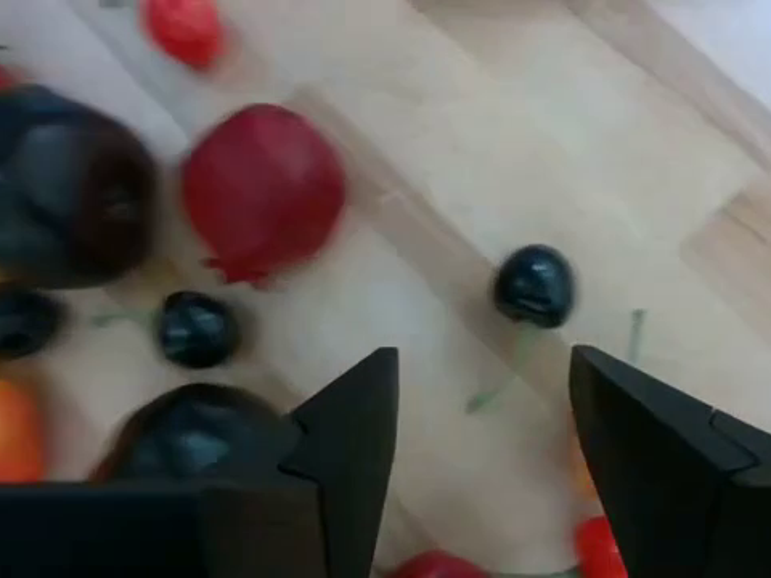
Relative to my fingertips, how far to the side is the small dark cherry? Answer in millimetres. 14 millimeters to the right
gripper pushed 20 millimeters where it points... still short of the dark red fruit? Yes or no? Yes
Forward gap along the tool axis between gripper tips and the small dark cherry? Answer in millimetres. 42 millimeters
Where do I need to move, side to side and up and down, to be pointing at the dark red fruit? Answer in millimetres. 57 millimeters to the left; 31 millimeters up
